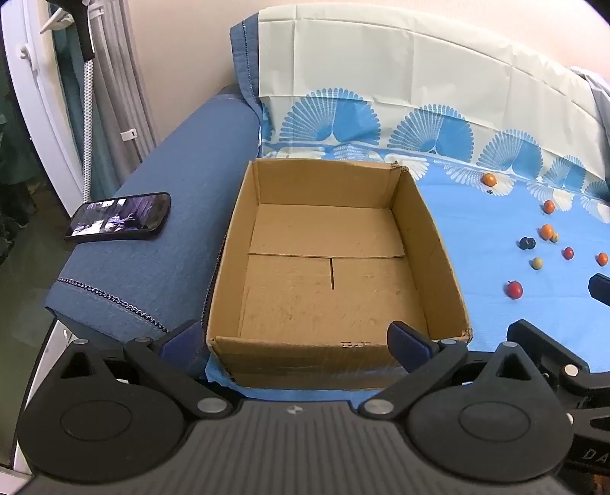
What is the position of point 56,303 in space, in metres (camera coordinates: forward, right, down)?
(0.240, -0.284, 0.057)

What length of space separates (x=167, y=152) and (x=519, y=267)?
2.458 feet

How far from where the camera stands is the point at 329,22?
53.5 centimetres

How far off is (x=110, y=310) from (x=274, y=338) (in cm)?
21.3

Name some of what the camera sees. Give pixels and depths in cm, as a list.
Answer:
- phone (118, 222): 31.3 cm

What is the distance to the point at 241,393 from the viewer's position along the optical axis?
34.4cm

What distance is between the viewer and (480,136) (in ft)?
2.161

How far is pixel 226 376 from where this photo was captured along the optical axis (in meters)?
0.349

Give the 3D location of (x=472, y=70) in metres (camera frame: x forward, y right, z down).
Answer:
(0.546, 0.483, -0.510)

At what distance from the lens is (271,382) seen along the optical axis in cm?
33.1

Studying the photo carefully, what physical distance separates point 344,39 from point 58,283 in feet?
2.546

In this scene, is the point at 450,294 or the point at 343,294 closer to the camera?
the point at 450,294

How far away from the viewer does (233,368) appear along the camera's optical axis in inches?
11.98

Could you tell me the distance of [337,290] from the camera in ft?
1.402

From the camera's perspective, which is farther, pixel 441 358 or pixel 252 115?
pixel 252 115

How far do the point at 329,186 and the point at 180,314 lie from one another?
349 mm

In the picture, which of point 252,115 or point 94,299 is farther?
point 252,115

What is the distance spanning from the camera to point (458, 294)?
0.954 ft
